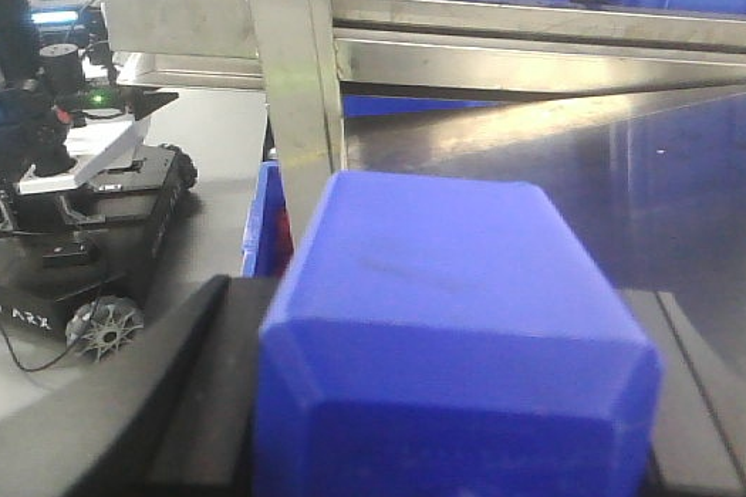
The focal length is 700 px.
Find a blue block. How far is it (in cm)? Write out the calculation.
Pixel: (461, 377)
Edge pixels: (260, 363), (660, 363)
Size in pixels = 660 − 260 = 400 px
Actual size ≈ 3.9 cm
Distance = focal length × actual size ÷ size in pixels = 700 × 3.9 ÷ 400 = 6.8 cm
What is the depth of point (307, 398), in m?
0.067
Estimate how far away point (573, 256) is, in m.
0.093
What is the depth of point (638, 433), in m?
0.070
